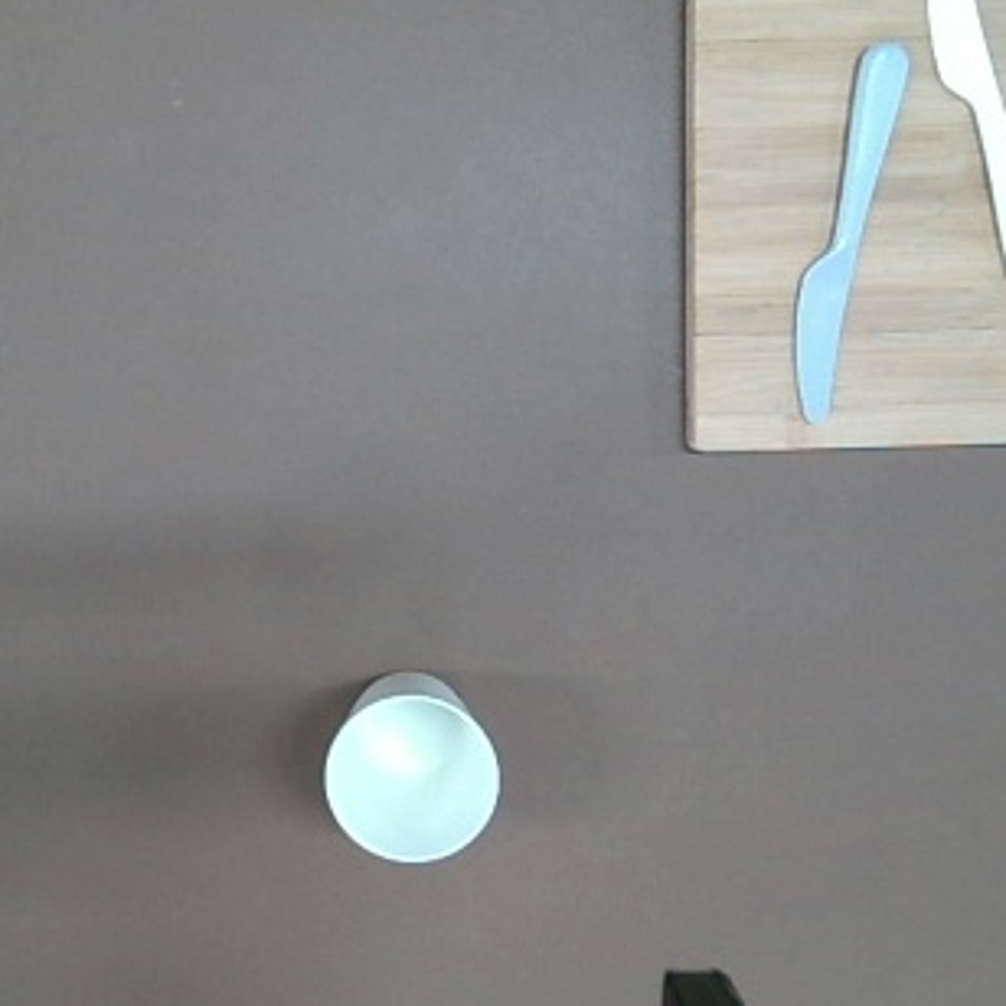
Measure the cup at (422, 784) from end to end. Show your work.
Actual size: about 7.8 cm
Endpoints: (350, 712), (474, 837)
Apparent size = sqrt((474 - 350)^2 + (837 - 712)^2) = 176 px
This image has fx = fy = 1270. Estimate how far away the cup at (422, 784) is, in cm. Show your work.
Depth = focal length * actual size / apparent size = 1270 * 7.8 / 176 = 56.3 cm
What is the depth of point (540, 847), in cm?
64.5
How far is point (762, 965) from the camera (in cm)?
65.3
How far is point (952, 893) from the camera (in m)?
0.645
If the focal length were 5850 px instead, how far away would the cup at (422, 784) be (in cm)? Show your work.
Depth = focal length * actual size / apparent size = 5850 * 7.8 / 176 = 259.3 cm
